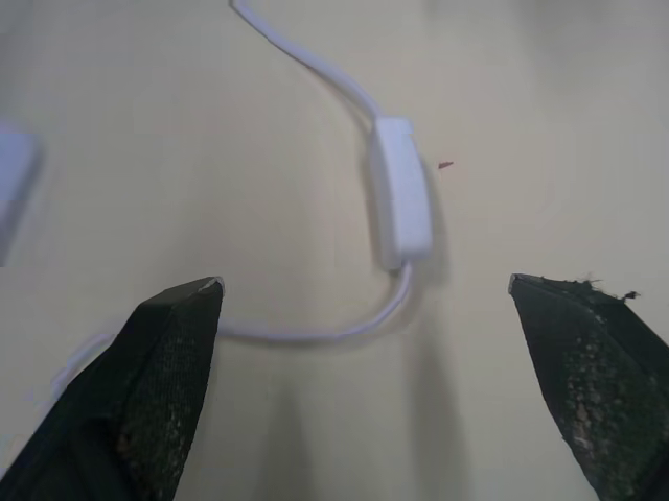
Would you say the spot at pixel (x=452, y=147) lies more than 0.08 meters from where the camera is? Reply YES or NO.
YES.
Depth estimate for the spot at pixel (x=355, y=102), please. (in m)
0.204
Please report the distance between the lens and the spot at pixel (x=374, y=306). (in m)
0.160
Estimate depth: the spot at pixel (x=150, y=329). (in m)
0.070
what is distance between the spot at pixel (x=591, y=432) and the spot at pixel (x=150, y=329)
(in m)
0.079
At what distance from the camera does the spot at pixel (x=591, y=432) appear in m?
0.072
